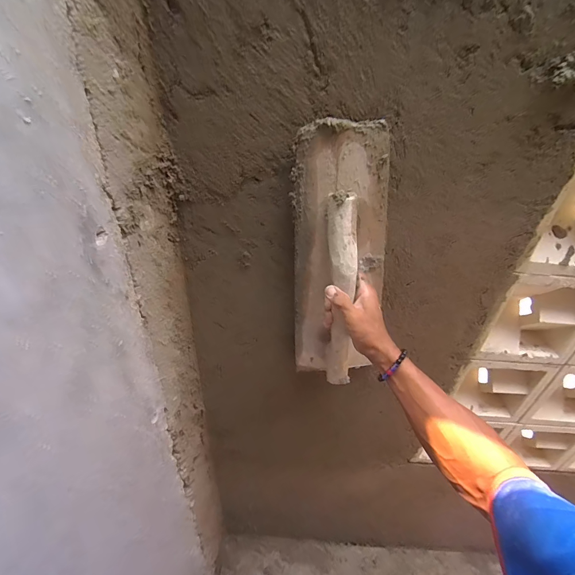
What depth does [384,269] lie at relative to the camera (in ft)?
1.72

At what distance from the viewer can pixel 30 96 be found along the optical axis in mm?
260

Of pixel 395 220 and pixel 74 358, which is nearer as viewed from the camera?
pixel 74 358

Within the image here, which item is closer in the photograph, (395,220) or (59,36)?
(59,36)

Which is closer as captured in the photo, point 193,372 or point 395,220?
point 395,220

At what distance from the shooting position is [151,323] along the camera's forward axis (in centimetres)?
48.2

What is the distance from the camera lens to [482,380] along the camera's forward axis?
2.398ft

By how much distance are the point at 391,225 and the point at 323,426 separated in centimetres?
53.8

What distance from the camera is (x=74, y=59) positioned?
0.29m

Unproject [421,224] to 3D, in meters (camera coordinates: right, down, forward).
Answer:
(0.198, -0.093, 0.479)

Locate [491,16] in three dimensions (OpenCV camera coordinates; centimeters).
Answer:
(21.2, -28.0, 33.6)

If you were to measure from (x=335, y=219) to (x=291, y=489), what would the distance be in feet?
2.88

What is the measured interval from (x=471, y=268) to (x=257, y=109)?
390 mm

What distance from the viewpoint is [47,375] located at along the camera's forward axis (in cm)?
31.8

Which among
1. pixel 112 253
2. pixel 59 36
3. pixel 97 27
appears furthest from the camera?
pixel 112 253

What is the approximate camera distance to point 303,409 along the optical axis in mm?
763

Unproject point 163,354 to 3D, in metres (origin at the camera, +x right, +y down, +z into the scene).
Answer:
(-0.192, 0.106, 0.533)

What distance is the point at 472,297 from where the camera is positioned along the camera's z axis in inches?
21.58

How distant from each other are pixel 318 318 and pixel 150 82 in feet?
1.28

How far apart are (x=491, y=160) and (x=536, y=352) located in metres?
0.41

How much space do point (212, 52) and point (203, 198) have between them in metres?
0.17

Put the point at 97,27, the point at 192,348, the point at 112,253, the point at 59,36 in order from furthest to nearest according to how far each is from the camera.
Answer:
the point at 192,348 → the point at 112,253 → the point at 97,27 → the point at 59,36

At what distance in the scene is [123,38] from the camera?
13.52 inches
